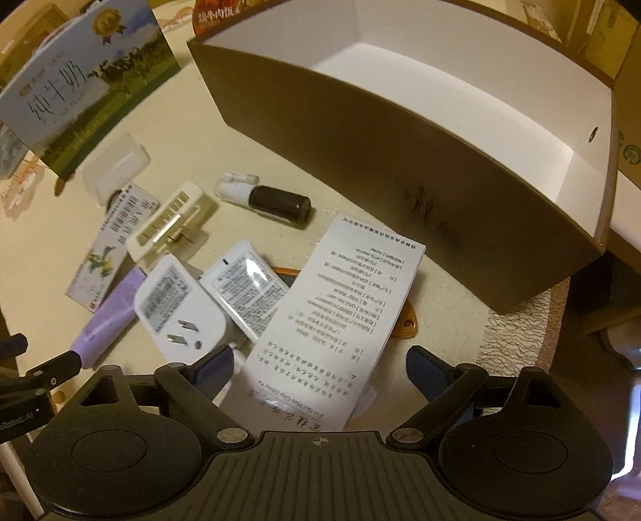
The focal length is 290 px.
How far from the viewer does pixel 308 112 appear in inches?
7.00

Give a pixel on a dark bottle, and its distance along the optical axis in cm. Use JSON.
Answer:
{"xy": [277, 202], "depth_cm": 22.8}

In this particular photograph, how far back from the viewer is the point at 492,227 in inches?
5.39

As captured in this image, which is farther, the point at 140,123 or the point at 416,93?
the point at 140,123

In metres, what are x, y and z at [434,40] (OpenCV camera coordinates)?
(0.140, -0.289, 0.259)

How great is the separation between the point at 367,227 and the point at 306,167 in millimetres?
111

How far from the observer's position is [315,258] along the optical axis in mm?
170

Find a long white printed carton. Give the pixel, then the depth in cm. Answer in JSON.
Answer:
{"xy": [341, 320], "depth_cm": 15.3}

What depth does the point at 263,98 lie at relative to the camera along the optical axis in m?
0.200

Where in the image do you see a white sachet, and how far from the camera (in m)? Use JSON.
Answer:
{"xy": [244, 292], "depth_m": 0.196}

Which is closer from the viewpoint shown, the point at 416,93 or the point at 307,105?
the point at 307,105

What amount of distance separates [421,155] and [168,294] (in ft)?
0.618

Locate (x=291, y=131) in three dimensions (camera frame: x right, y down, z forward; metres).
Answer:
(-0.022, -0.116, 0.217)

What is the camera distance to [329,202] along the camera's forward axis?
24.8 cm

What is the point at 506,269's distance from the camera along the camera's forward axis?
15.2 centimetres

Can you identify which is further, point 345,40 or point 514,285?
point 345,40

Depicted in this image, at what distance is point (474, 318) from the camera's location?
0.199 metres

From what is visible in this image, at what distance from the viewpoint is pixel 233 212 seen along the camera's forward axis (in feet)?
0.844

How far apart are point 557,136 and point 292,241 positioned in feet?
1.084

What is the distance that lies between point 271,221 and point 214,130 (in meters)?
0.159
